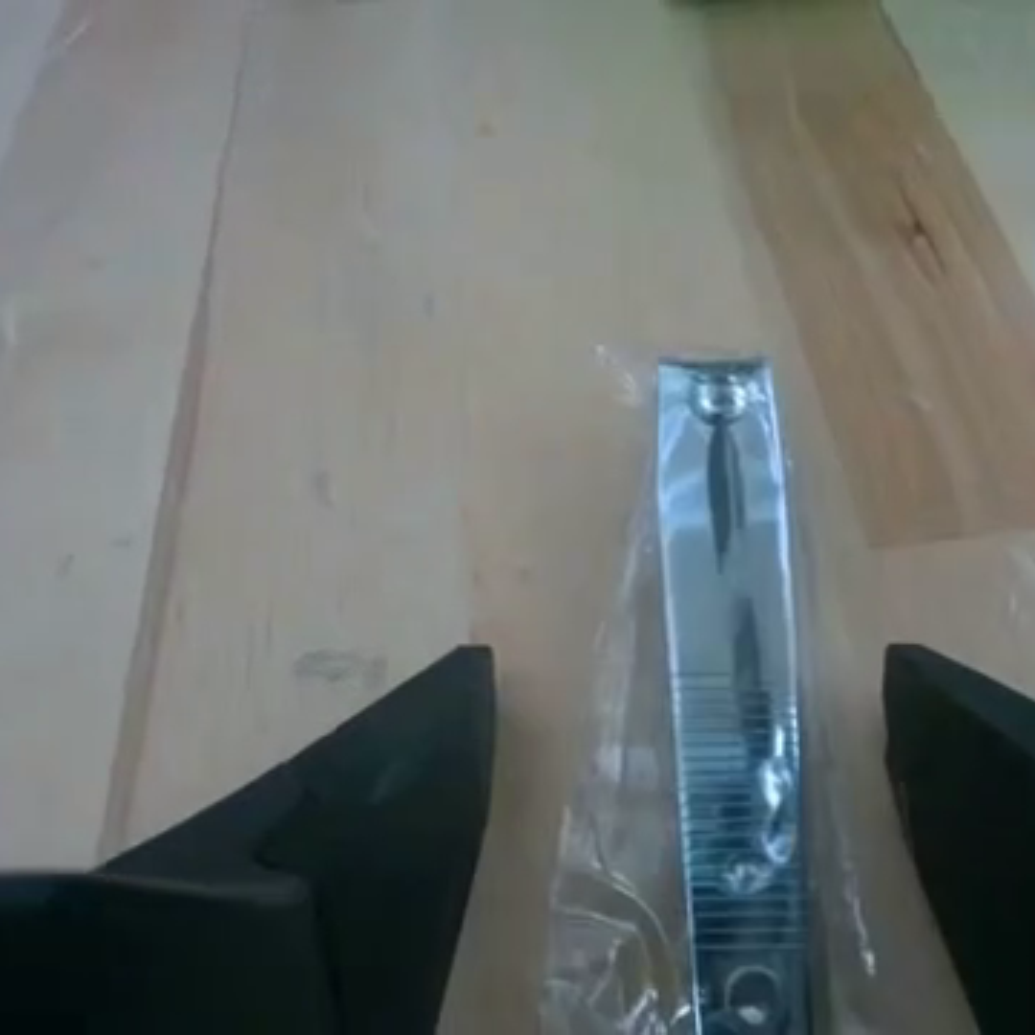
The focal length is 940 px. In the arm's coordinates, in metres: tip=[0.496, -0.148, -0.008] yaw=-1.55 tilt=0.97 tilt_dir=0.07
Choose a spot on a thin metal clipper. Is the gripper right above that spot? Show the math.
Thin metal clipper: at (723, 516)
Where the gripper would land: (704, 688)
Offset right in the image ≈ 0.003 m
Offset up in the image ≈ 0.017 m
Image right, in the arm's axes = (cos(yaw), sin(yaw)) = (cos(-1.55), sin(-1.55)) = (0.021, -1.000)
Image up, in the arm's axes = (-sin(yaw), cos(yaw)) = (1.000, 0.021)
Move = offset right × image right + offset up × image up = 0.003 × (0.021, -1.000) + 0.017 × (1.000, 0.021) = (0.017, -0.003) m
Target = tip + move = (0.496, -0.148) + (0.017, -0.003) = (0.513, -0.151) m
Distance to move = √(0.017² + (-0.003)²) = 0.017 m
Lined up (within 0.02 m)? 0.017 < 0.02, so yes
